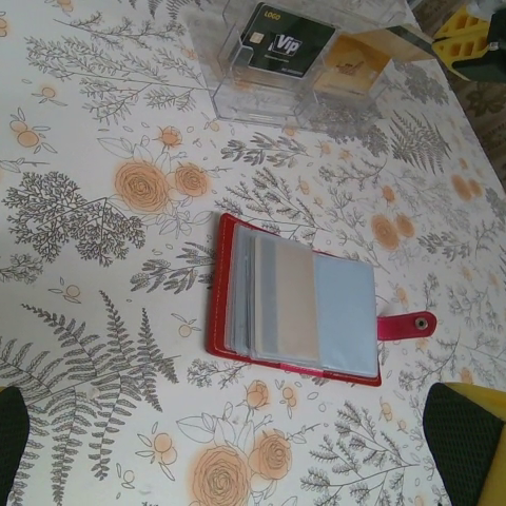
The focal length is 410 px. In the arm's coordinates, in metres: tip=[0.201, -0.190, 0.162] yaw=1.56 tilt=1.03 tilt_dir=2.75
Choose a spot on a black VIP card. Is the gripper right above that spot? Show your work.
Black VIP card: at (287, 41)
Going straight down, the gripper lands at: (71, 436)
Gap right in the image ≈ 0.122 m
Gap up in the image ≈ 0.310 m
Image right, in the arm's axes = (cos(yaw), sin(yaw)) = (cos(1.56), sin(1.56)) = (0.011, 1.000)
Image up, in the arm's axes = (-sin(yaw), cos(yaw)) = (-1.000, 0.011)
Move = gap right × image right + gap up × image up = 0.122 × (0.011, 1.000) + 0.310 × (-1.000, 0.011) = (-0.309, 0.125) m
New position = tip + move = (0.201, -0.190) + (-0.309, 0.125) = (-0.108, -0.065) m
Distance to move = √((-0.309)² + 0.125²) = 0.333 m
Lined up (within 0.02 m)? 0.333 ≥ 0.02, so no
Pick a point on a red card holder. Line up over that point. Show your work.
Red card holder: at (410, 326)
Going straight down, the gripper lands at: (71, 436)
Gap right in the image ≈ 0.257 m
Gap up in the image ≈ 0.086 m
Image right, in the arm's axes = (cos(yaw), sin(yaw)) = (cos(1.56), sin(1.56)) = (0.011, 1.000)
Image up, in the arm's axes = (-sin(yaw), cos(yaw)) = (-1.000, 0.011)
Move = gap right × image right + gap up × image up = 0.257 × (0.011, 1.000) + 0.086 × (-1.000, 0.011) = (-0.083, 0.258) m
New position = tip + move = (0.201, -0.190) + (-0.083, 0.258) = (0.118, 0.068) m
Distance to move = √((-0.083)² + 0.258²) = 0.271 m
Lined up before moving (within 0.02 m)? 0.271 ≥ 0.02, so no
